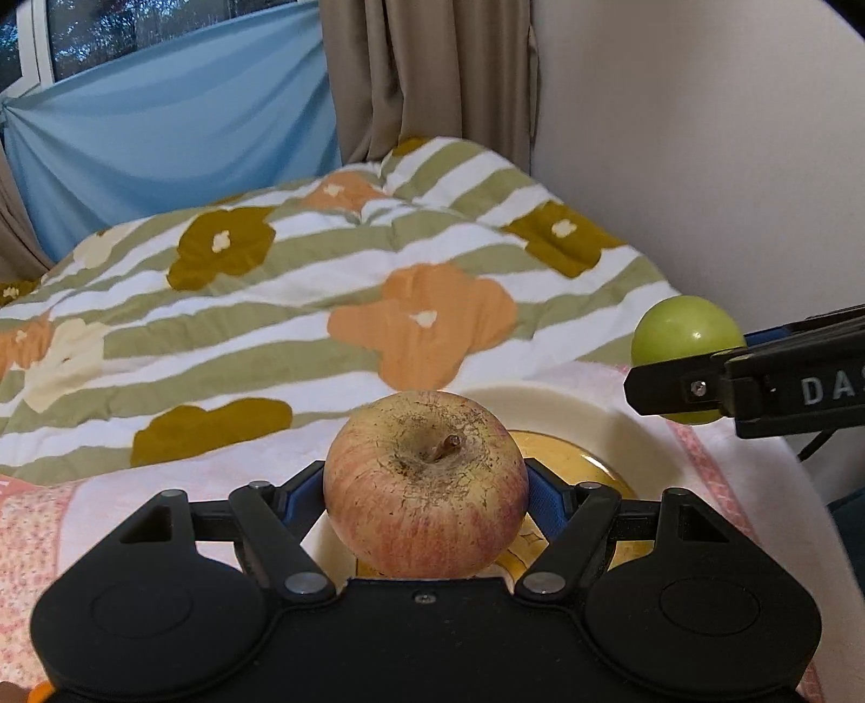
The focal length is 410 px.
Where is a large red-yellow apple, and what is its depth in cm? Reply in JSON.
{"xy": [425, 477], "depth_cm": 11.4}
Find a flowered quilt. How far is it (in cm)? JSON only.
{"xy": [250, 316], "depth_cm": 60.7}
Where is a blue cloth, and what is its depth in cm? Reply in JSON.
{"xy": [205, 115], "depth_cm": 92.3}
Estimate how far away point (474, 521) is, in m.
0.11
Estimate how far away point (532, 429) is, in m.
0.24
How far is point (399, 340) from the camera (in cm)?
56.5
